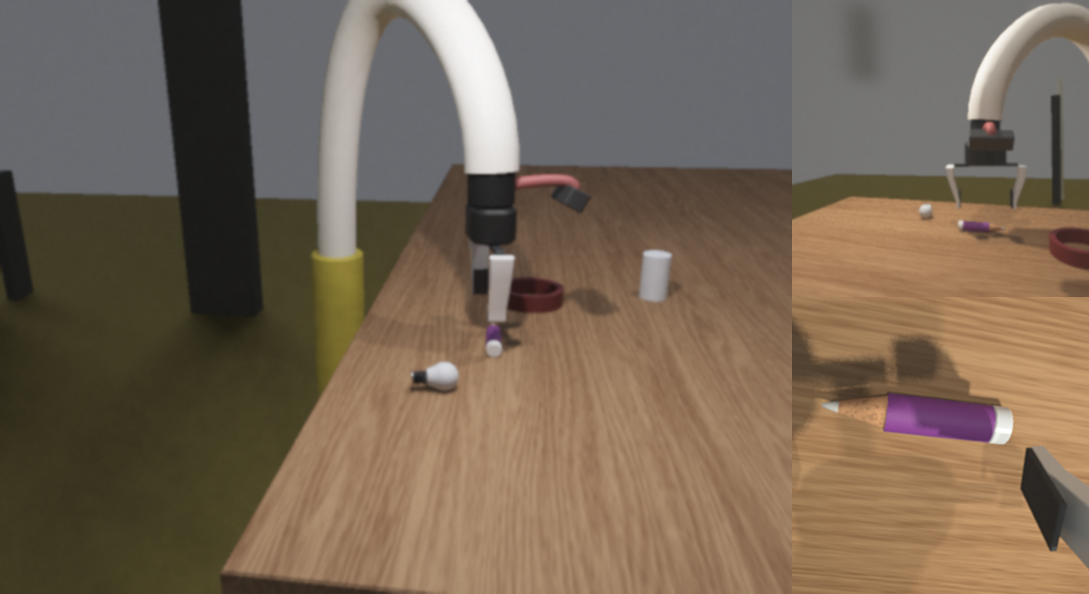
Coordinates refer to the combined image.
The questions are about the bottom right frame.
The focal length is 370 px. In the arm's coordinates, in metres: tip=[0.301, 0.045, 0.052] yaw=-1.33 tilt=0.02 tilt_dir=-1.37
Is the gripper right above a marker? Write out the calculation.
Marker: pixel (930, 417)
Where the gripper would land: (899, 433)
Offset right in the picture ~ 0.015 m
Offset up in the picture ~ 0.010 m
Picture right, in the arm's axes = (cos(yaw), sin(yaw)) = (cos(-1.33), sin(-1.33)) = (0.238, -0.971)
Picture up, in the arm's axes = (-sin(yaw), cos(yaw)) = (0.971, 0.238)
Move = offset right * picture right + offset up * picture up = 0.015 * (0.238, -0.971) + 0.010 * (0.971, 0.238) = (0.013, -0.012) m
Goal = tip + move = (0.301, 0.045) + (0.013, -0.012) = (0.314, 0.033) m
Distance to move = sqrt(0.013**2 + (-0.012)**2) = 0.018 m
Lined up (within 0.02 m)? 0.018 < 0.02, so yes
